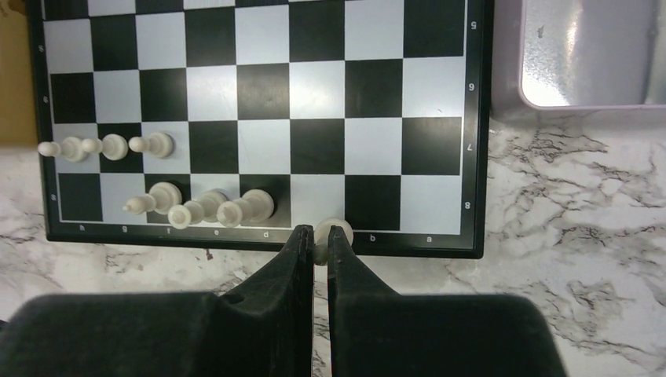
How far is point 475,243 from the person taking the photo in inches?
7.34

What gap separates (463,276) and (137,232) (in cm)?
20.5

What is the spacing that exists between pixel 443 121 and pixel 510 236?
3.13 inches

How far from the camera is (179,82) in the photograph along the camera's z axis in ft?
0.66

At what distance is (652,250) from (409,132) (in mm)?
152

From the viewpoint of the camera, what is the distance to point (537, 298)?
200mm

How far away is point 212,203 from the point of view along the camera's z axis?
19.5 centimetres

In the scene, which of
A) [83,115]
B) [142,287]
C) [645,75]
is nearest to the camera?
[645,75]

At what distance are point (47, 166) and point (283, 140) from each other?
6.34 inches

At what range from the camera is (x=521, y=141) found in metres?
0.19

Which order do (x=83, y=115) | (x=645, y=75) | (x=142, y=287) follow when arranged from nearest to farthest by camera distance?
(x=645, y=75) → (x=83, y=115) → (x=142, y=287)

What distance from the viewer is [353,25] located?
0.18m

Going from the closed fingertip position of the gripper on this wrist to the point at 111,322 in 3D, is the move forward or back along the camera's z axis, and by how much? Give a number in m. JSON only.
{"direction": "back", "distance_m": 0.117}

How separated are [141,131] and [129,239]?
70 millimetres

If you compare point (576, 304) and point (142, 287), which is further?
point (142, 287)

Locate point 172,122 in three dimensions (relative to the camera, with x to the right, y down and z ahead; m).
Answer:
(-0.098, -0.041, 0.204)

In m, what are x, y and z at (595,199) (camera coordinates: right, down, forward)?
(0.147, 0.005, 0.191)

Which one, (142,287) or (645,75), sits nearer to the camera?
(645,75)

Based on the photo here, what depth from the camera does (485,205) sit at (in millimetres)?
185

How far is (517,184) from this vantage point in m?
0.20

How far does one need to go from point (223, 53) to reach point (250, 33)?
2.0cm

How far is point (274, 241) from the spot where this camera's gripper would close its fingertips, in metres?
0.06

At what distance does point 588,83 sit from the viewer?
0.598 feet

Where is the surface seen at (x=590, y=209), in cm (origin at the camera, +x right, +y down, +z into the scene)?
(14.5, 1.1, 19.1)

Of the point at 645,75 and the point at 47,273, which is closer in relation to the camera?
the point at 645,75

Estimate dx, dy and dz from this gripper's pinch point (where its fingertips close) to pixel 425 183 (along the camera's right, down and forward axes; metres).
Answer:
(0.055, -0.023, 0.038)

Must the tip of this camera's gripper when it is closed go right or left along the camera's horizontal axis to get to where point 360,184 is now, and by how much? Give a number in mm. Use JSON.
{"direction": "right", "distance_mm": 20}
